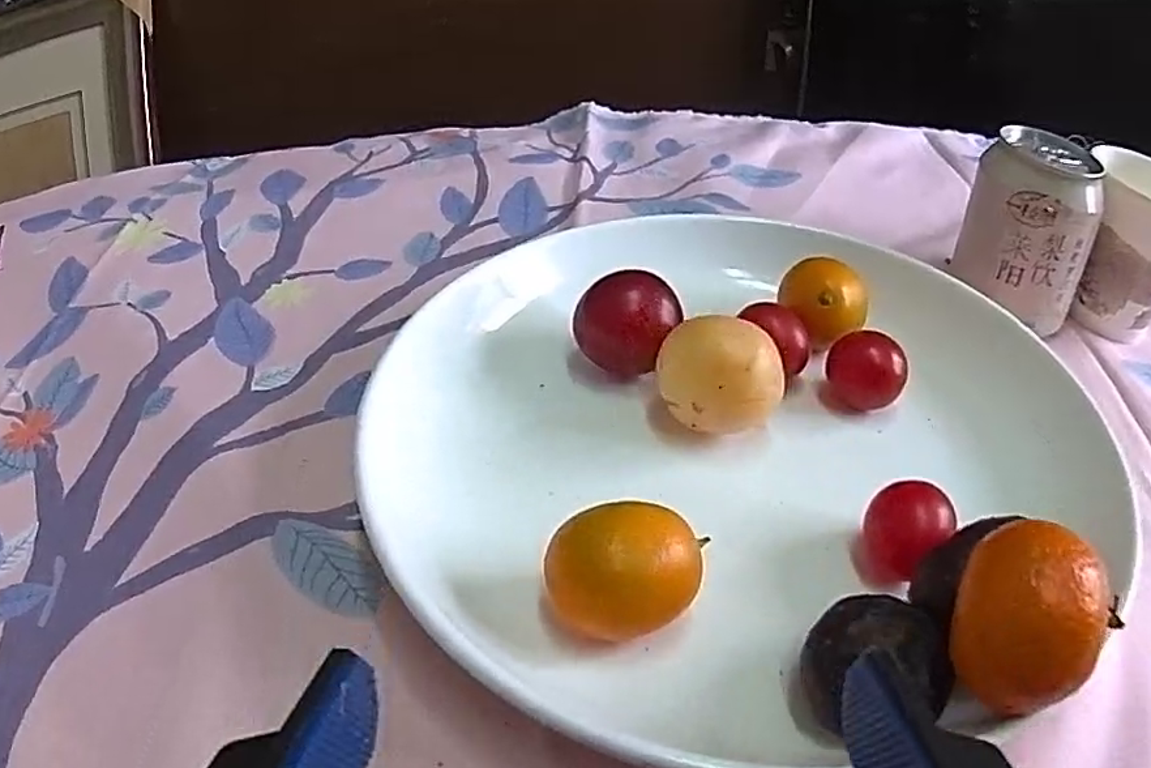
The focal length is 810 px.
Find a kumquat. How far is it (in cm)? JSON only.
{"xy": [624, 571], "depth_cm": 20.1}
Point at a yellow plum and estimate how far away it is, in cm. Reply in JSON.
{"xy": [717, 375], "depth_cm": 25.7}
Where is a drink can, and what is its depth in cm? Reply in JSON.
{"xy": [1026, 222], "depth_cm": 30.8}
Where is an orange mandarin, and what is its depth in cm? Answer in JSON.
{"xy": [1026, 614], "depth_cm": 15.6}
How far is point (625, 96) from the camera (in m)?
0.993
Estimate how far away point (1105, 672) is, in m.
0.214
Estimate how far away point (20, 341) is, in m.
0.316
